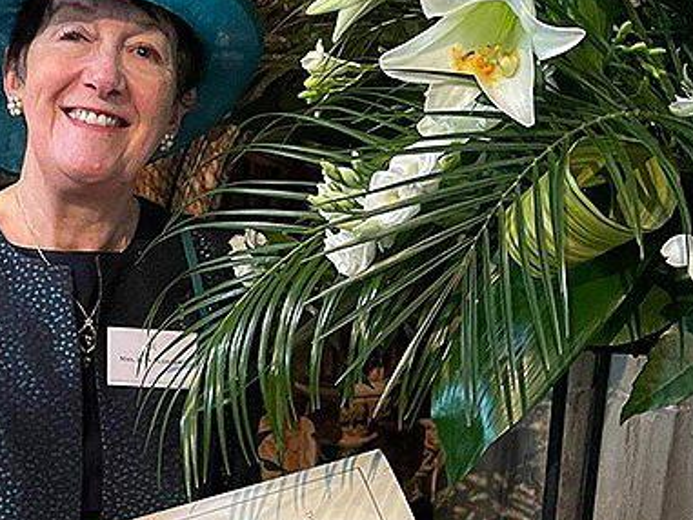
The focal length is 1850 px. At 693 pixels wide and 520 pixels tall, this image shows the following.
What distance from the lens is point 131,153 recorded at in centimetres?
137

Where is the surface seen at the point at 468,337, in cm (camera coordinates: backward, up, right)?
(-132, -6, 9)

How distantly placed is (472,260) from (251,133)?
0.20 metres

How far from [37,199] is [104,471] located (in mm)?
209

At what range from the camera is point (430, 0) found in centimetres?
128

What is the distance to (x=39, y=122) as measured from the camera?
1359 millimetres

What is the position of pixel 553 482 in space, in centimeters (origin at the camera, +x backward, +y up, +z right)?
(-141, -17, 16)

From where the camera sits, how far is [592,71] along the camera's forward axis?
131cm

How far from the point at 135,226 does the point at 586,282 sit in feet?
1.11

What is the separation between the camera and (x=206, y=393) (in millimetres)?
1376

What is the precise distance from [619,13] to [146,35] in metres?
0.34

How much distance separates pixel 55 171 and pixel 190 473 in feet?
0.81

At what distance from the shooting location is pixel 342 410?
1392 millimetres

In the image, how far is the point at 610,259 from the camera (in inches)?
53.6

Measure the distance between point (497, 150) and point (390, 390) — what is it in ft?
0.66

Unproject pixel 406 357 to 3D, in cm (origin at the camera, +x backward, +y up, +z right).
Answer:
(-136, -7, 4)

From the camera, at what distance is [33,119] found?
1.36 metres

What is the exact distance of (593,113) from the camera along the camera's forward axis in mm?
1312
